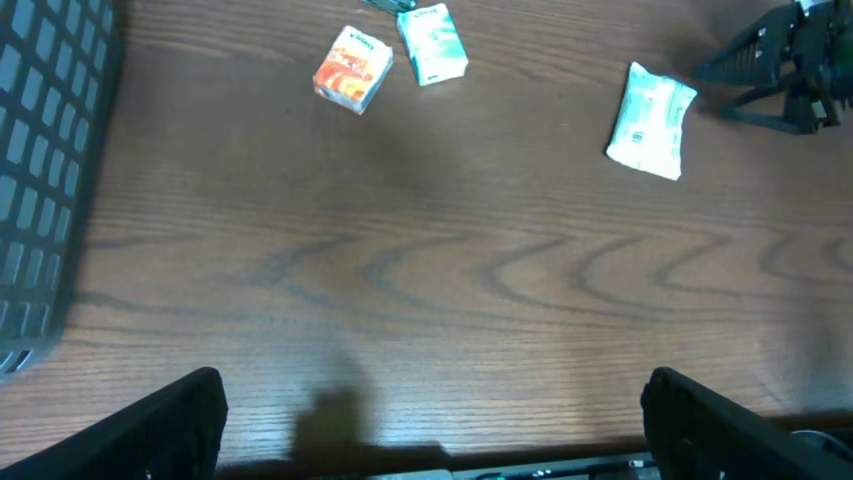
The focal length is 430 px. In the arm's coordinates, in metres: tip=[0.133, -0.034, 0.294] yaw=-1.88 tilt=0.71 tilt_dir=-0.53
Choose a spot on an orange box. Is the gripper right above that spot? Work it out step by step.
Orange box: at (351, 74)
Where the gripper would land: (361, 356)
Offset right in the image ≈ -0.024 m
Offset up in the image ≈ 0.262 m
Image right, in the arm's axes = (cos(yaw), sin(yaw)) = (cos(-1.88), sin(-1.88)) = (-0.304, -0.953)
Image up, in the arm's axes = (-sin(yaw), cos(yaw)) = (0.953, -0.304)
Move = offset right · image right + offset up · image up = -0.024 · (-0.304, -0.953) + 0.262 · (0.953, -0.304) = (0.257, -0.057) m
Goal = tip + move = (0.133, -0.034) + (0.257, -0.057) = (0.390, -0.091) m
Distance to move = √(0.257² + (-0.057)²) = 0.263 m
Lined up (within 0.02 m)? 0.263 ≥ 0.02, so no
